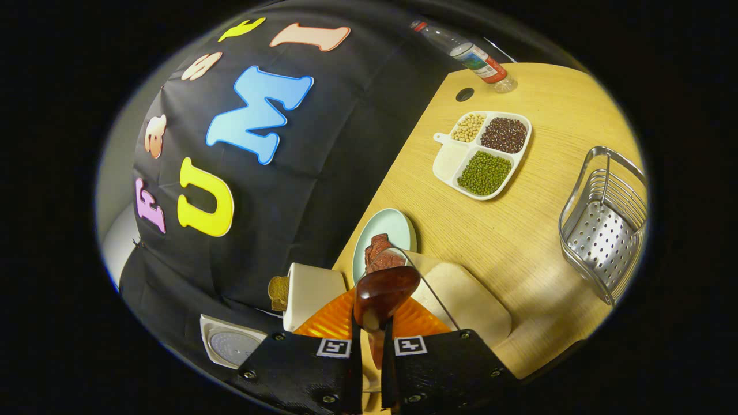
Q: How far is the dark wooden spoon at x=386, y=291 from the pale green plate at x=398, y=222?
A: 30.7 centimeters
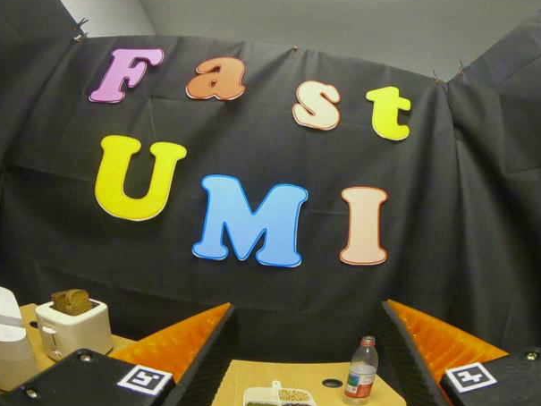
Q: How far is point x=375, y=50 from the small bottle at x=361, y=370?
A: 253.2 centimeters
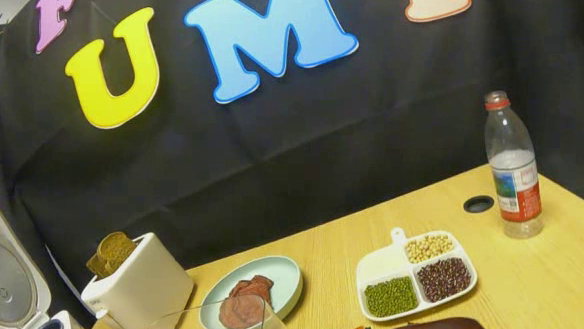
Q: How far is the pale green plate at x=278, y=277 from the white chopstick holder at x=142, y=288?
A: 26.3 centimeters
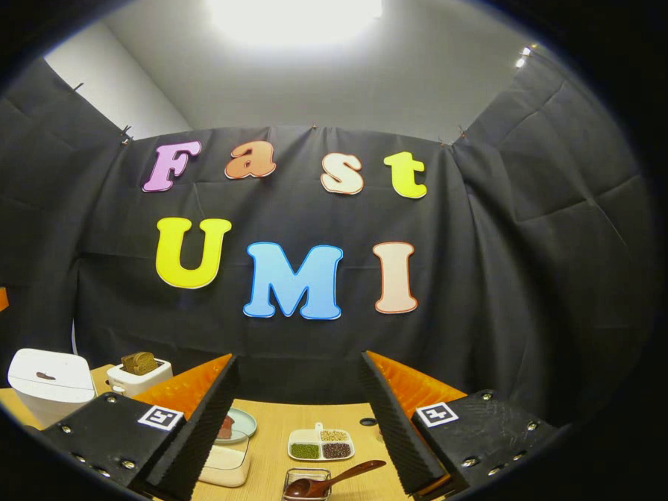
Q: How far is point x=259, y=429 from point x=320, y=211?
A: 87.4 centimeters
